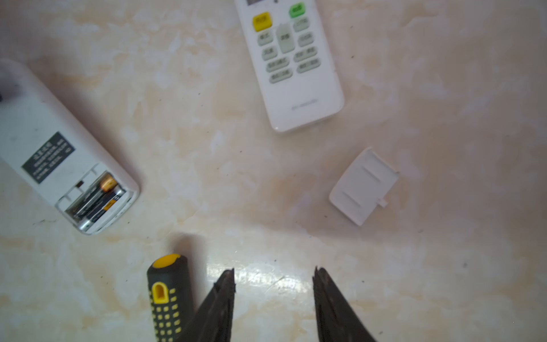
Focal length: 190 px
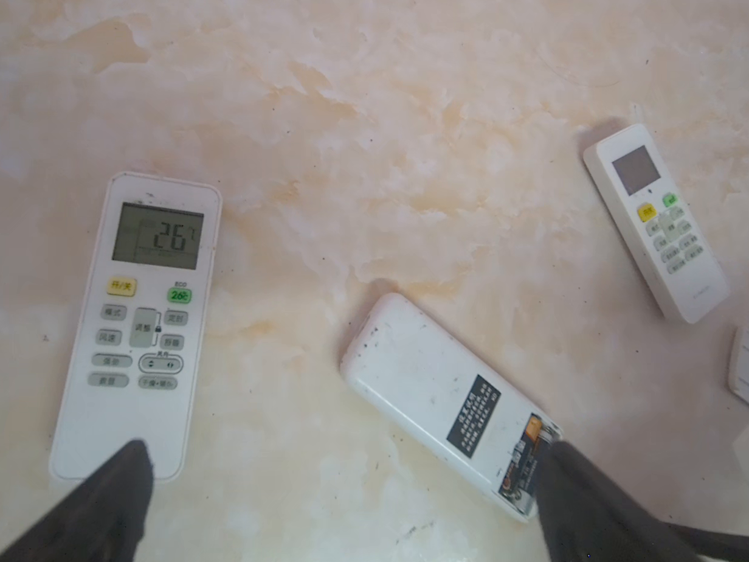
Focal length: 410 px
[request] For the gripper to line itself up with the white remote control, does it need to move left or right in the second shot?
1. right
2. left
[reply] 2. left
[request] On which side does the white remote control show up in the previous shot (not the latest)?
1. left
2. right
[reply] 1. left
